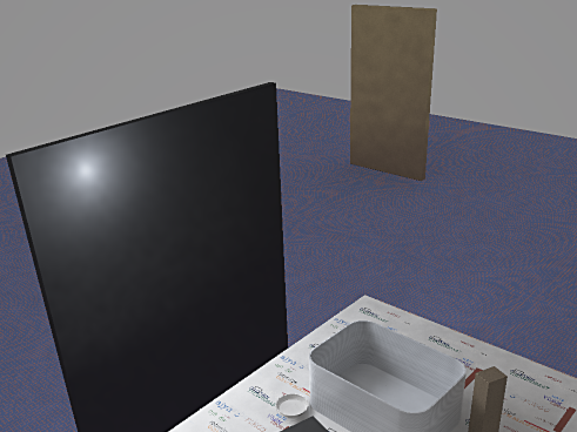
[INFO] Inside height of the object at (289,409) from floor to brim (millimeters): 10
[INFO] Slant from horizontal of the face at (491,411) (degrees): 90
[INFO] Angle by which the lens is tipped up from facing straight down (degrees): 66
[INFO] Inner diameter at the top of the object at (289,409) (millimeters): 61
